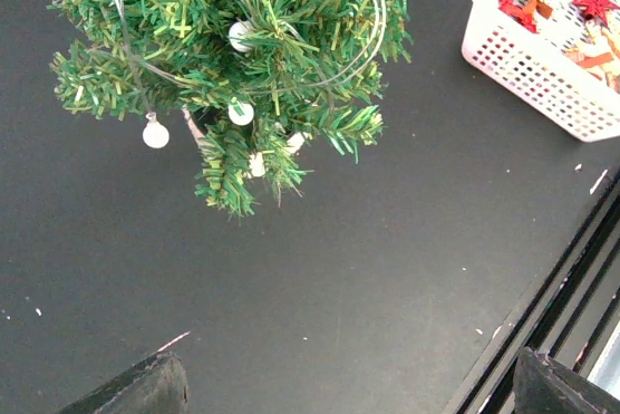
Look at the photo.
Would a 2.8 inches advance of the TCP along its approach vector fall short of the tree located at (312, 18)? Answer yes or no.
yes
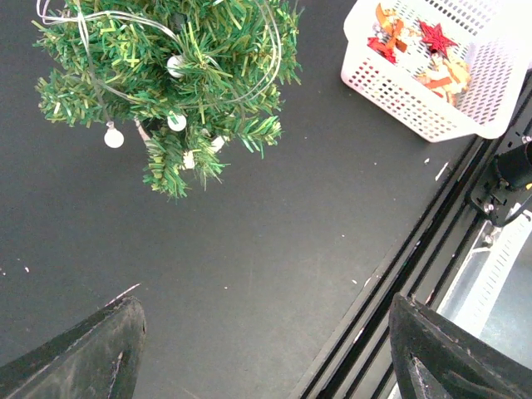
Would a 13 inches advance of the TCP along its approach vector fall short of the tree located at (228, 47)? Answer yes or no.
no
